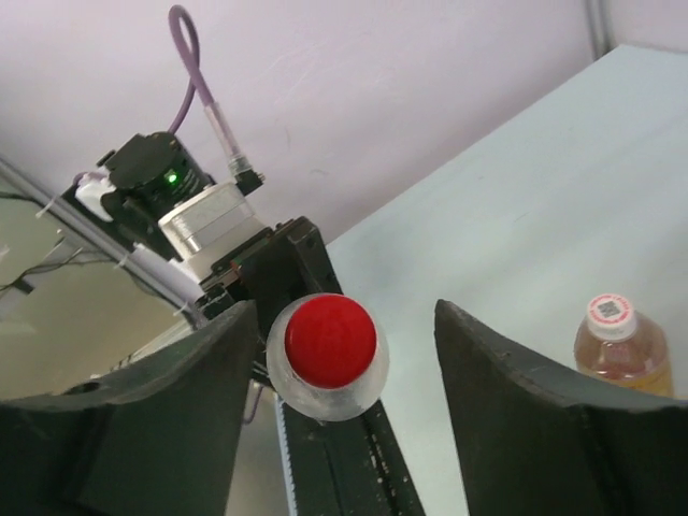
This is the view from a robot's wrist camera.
How far ahead of the fingertips is the white cap near [610, 316], measured along the gripper's pointing direction? Round it. Reply in plain English. To be level with the white cap near [610, 316], the gripper must still advance 0.07 metres.
How far apart are the fingertips and the round red plastic screw cap near [330, 339]? Round it. Reply in plain English. The straight-line distance between the gripper tips and the round red plastic screw cap near [330, 339] is 0.02 metres.
The white cap near [610, 316] — left of the gripper or not? True or false? False
